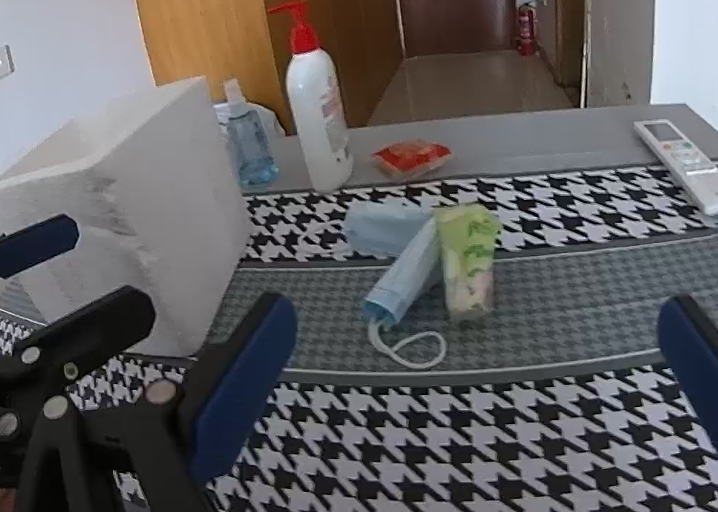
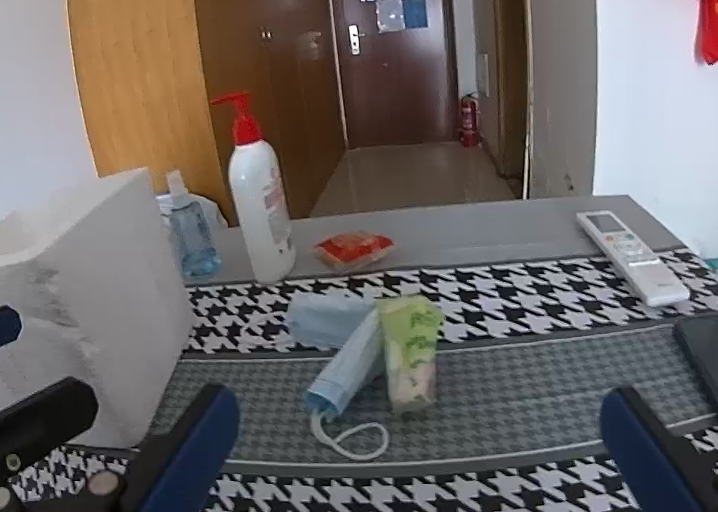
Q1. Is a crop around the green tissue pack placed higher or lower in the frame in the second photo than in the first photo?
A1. lower

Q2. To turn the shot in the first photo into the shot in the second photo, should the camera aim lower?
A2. no

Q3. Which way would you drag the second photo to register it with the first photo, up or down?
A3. up

